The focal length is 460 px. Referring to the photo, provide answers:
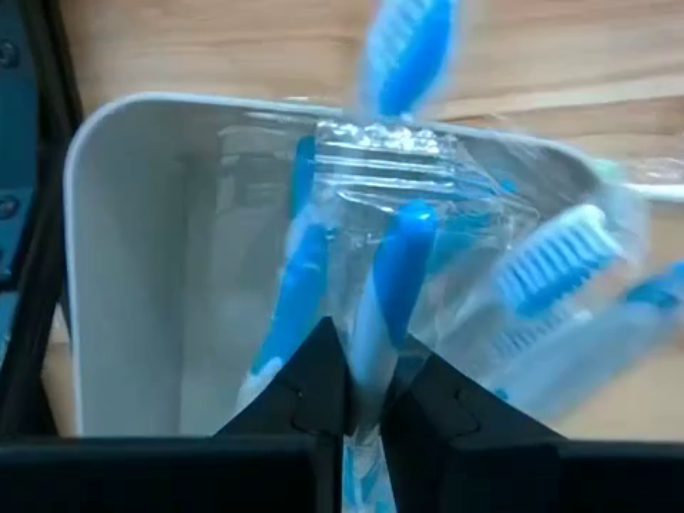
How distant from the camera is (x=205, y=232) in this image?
19.6cm

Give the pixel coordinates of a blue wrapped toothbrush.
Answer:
(401, 278)

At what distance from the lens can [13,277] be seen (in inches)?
5.42

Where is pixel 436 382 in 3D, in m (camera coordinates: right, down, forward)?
(0.014, 0.019, 0.071)

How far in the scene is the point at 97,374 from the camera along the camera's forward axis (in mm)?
132

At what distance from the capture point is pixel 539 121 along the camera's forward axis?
0.18 meters

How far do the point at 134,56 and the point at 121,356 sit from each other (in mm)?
115

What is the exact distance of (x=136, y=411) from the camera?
16.4 cm

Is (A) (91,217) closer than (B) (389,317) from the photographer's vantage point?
No

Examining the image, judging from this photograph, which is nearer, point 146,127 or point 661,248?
point 146,127

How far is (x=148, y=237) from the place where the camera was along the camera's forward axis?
159 millimetres

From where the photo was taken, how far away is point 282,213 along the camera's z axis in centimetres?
19.3

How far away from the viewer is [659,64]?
0.18 m

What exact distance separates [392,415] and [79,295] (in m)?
0.09

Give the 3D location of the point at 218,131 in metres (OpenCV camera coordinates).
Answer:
(-0.048, -0.049, 0.178)

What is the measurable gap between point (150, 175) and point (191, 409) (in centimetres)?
12.4

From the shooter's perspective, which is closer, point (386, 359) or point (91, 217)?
point (386, 359)
